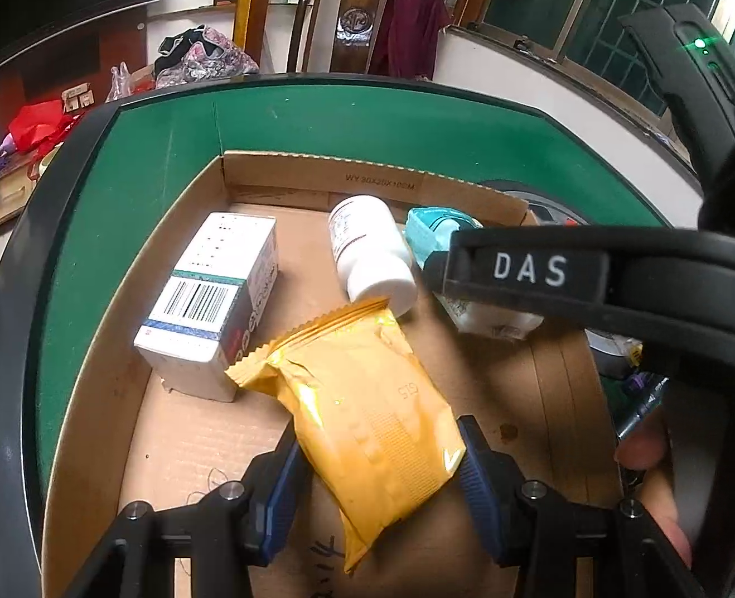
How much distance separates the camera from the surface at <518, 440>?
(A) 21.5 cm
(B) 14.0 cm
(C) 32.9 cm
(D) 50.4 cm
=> (B) 14.0 cm
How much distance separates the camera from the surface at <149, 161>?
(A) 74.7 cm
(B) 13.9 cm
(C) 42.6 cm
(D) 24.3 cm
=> (D) 24.3 cm
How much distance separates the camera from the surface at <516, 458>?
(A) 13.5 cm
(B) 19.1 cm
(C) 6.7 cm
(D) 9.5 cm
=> (A) 13.5 cm
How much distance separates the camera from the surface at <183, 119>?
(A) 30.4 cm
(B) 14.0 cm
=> (A) 30.4 cm
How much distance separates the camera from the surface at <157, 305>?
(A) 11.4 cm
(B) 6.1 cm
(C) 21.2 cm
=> (A) 11.4 cm
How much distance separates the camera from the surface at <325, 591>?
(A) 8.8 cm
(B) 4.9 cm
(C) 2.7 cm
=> (A) 8.8 cm
